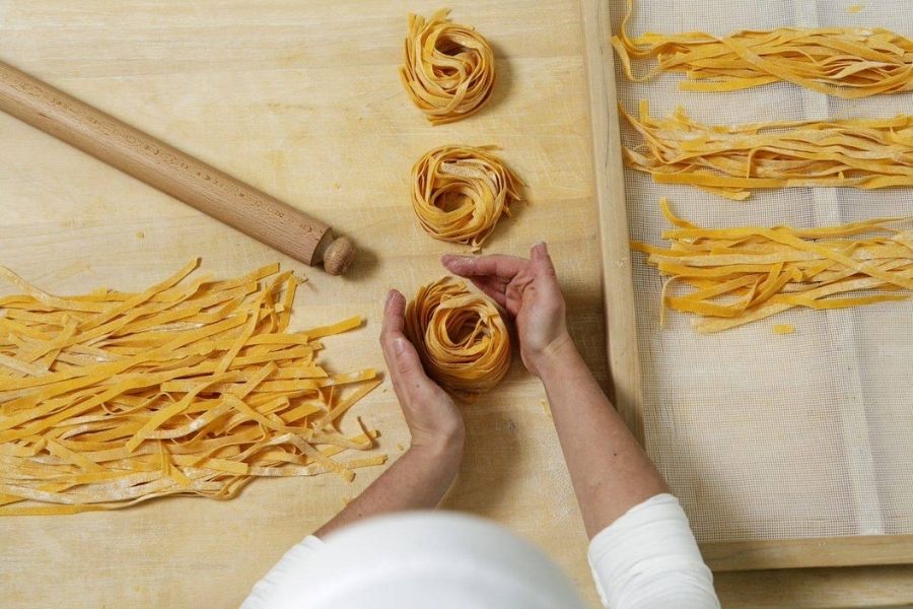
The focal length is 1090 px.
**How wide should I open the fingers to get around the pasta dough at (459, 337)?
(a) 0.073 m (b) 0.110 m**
(b)

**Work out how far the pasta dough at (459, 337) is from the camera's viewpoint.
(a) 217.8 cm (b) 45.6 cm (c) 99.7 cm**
(c)

